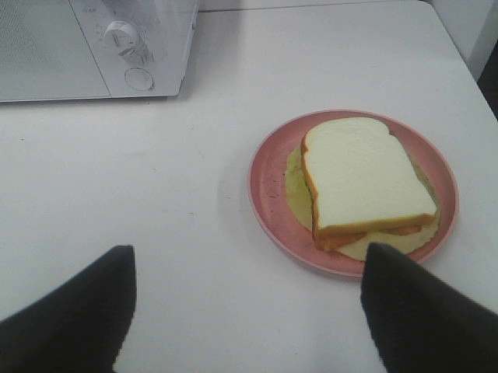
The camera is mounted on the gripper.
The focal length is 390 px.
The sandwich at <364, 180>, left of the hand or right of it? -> I'm going with right.
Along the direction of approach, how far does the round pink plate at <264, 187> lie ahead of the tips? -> Around 27.9cm forward.
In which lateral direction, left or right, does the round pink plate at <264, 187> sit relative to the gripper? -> Right, as far as I can tell.
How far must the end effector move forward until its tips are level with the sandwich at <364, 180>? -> Approx. 23.4cm.
